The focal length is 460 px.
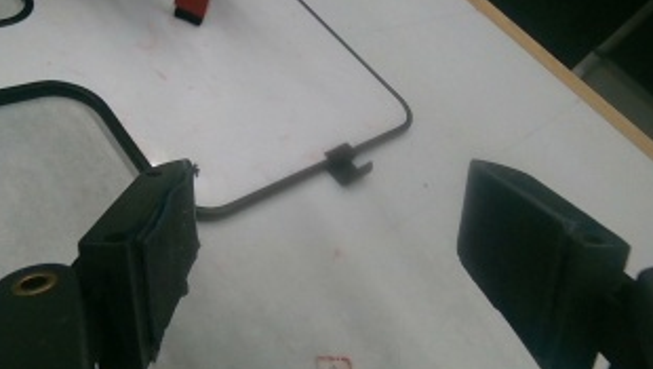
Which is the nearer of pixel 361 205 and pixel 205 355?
pixel 205 355

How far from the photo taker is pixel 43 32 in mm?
188

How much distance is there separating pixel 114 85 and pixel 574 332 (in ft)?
0.601

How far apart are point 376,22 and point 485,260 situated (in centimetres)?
27.1

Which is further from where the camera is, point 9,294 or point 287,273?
point 287,273

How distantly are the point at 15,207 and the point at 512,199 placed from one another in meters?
0.147

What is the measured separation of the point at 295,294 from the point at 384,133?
0.110m

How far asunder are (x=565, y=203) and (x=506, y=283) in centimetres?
1.8

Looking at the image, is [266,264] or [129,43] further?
[129,43]

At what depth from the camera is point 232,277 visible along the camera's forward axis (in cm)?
16.3

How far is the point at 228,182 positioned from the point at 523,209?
124 millimetres

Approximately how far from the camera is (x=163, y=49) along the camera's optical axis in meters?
0.214

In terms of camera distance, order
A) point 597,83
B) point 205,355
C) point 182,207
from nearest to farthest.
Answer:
point 182,207
point 205,355
point 597,83

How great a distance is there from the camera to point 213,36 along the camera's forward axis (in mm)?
237

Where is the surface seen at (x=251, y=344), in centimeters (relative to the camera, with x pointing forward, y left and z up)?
(15.1, 2.5, -5.3)

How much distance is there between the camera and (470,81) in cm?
33.8

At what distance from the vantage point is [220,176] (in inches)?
7.22

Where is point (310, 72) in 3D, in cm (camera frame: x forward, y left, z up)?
(25.4, 0.9, 6.2)

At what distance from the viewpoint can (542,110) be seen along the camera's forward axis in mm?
357

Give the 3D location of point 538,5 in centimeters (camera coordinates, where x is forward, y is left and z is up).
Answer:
(158.9, -71.2, 60.6)

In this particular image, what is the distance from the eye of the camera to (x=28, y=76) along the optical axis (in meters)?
0.171

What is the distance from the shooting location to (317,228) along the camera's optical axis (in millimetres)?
193

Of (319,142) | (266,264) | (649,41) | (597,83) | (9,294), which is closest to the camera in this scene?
(9,294)
